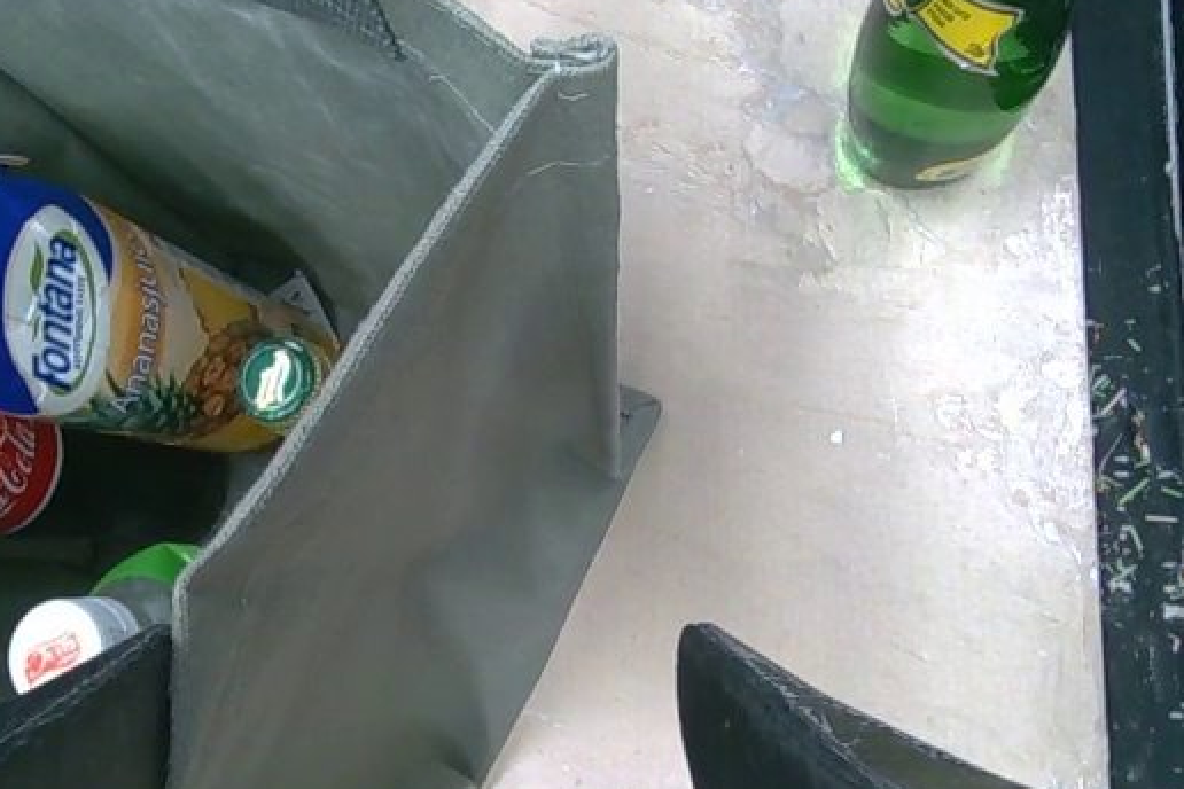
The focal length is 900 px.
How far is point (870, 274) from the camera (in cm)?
39.0
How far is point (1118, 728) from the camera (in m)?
0.354
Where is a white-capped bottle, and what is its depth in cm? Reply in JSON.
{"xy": [63, 631], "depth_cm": 22.9}
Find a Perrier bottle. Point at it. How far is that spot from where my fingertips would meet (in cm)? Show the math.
Where the fingertips would meet: at (430, 646), depth ≈ 14.8 cm
Perrier bottle: at (964, 28), depth ≈ 28.0 cm
Ahead = object depth − fingertip depth = 28.0 − 14.8 = 13.2 cm
Right of the fingertips ≈ 16.2 cm
Down from the fingertips ≈ -17.3 cm
Straight-line distance = √(ahead² + right² + down²) = √(13.2² + 16.2² + (-17.3)²) = 27.1 cm
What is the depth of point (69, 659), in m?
0.227
